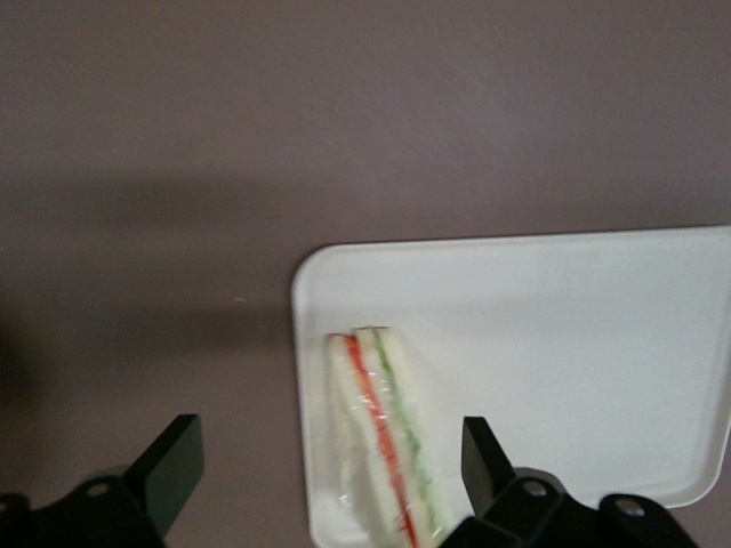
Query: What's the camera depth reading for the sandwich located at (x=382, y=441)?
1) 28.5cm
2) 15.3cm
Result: 1)
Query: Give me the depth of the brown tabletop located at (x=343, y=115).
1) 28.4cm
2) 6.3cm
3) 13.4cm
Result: 1)
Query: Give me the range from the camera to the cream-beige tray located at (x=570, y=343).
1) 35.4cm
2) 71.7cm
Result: 1)
